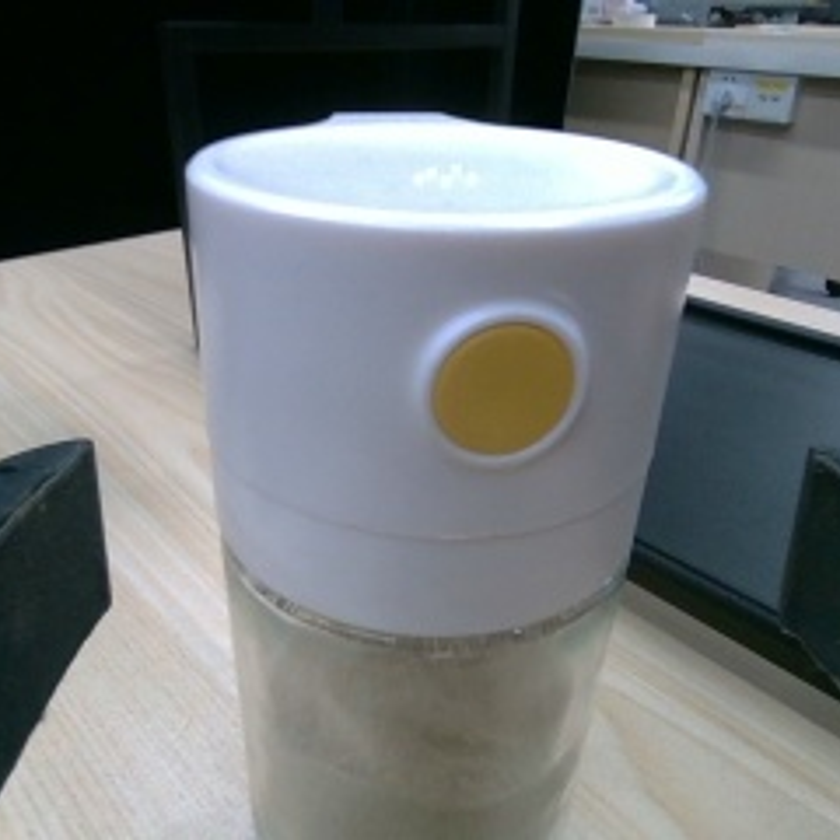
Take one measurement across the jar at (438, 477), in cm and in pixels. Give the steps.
Actual span ≈ 5.7 cm
Opposite edges: (215, 477), (645, 477)
Apparent span = 645 − 215 = 430 px
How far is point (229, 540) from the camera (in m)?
0.107
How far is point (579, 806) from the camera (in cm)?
17.0
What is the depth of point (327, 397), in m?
0.082
